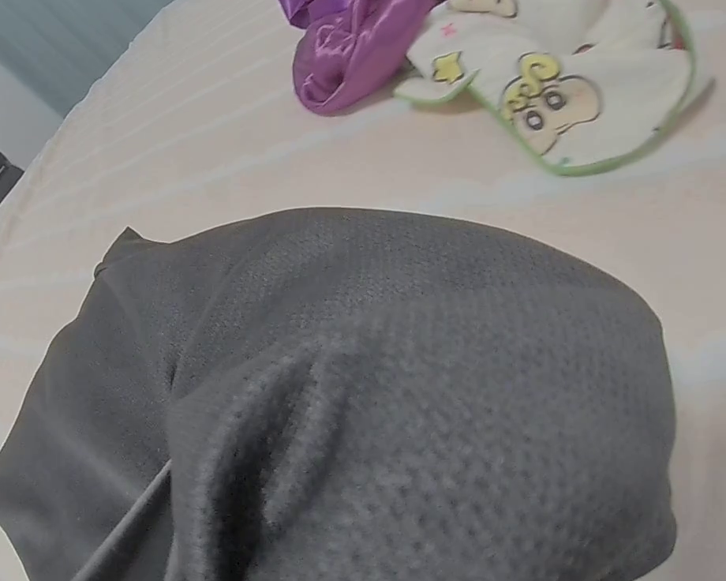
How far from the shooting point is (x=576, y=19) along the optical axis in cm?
15.2

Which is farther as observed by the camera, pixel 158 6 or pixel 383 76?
pixel 158 6

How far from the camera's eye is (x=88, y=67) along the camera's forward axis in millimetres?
1616

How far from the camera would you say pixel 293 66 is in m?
0.270

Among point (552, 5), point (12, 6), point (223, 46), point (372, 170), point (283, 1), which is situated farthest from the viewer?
point (12, 6)

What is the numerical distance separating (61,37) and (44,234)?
75.47 inches

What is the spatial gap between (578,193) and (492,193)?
0.111ft

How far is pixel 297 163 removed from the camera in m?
0.239

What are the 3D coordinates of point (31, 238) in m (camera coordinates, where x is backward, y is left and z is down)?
(-0.432, 0.445, -0.064)

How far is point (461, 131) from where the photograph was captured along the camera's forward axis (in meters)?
0.193

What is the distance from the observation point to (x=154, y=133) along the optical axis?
1.298 feet

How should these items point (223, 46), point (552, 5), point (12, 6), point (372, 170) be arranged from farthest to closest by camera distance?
point (12, 6) → point (223, 46) → point (372, 170) → point (552, 5)

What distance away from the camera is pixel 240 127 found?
11.81 inches

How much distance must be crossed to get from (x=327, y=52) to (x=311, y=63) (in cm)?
2.1

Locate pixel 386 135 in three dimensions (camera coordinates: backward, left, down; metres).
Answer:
(-0.216, -0.015, -0.082)

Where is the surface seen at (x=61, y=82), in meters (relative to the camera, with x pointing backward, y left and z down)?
(-1.687, 1.639, -1.183)

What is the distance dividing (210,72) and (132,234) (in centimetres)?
25.0

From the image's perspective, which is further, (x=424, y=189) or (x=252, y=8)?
(x=252, y=8)

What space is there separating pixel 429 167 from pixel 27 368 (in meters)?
0.331

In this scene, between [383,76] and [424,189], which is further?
[383,76]

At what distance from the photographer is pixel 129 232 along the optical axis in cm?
29.3

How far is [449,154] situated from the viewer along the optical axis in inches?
7.46

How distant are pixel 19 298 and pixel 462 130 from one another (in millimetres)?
451
